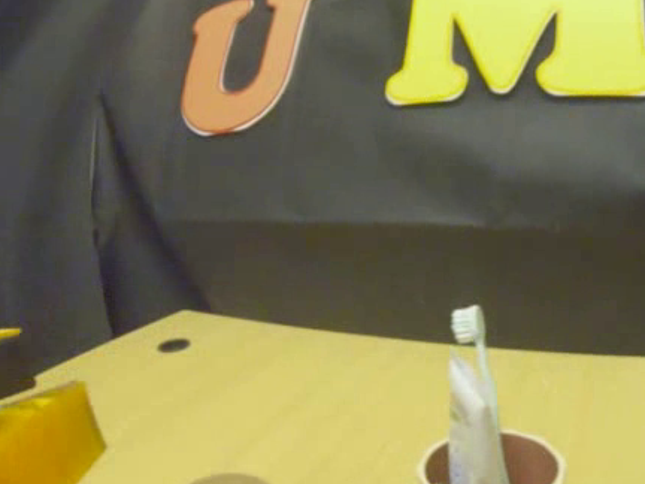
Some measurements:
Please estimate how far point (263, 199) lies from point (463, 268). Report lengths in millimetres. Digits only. 333
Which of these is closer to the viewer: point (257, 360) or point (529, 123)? point (529, 123)
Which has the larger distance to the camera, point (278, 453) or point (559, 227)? point (559, 227)
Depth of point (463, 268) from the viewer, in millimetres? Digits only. 581
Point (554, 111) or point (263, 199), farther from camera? point (263, 199)
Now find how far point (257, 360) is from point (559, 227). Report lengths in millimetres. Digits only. 433
